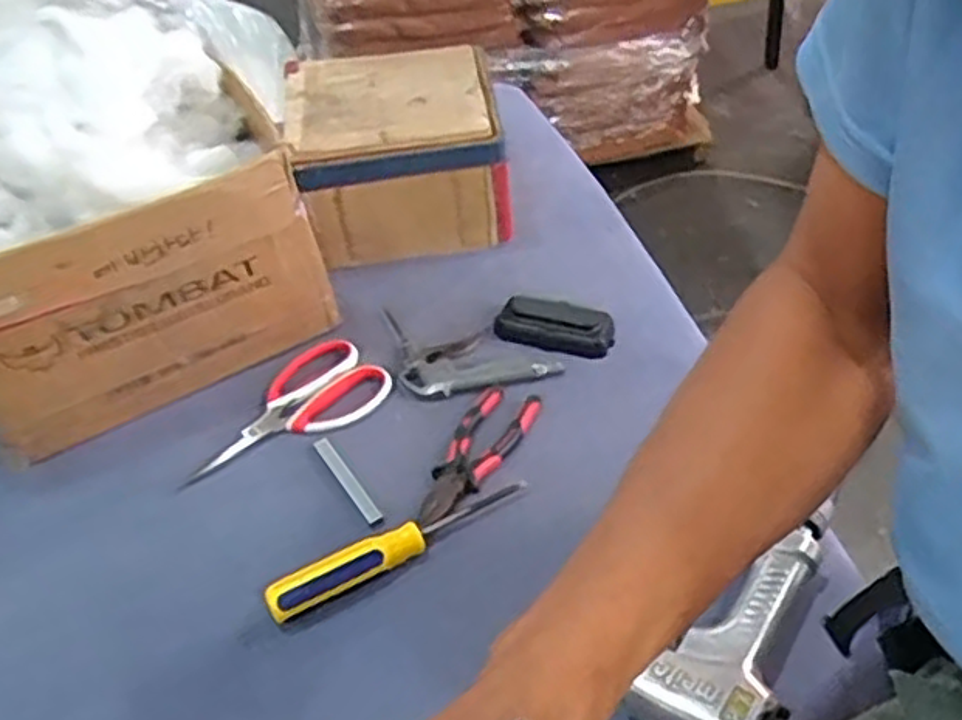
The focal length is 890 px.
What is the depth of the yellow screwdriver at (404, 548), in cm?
64.8
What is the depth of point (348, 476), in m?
0.70
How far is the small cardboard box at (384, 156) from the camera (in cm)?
93.8
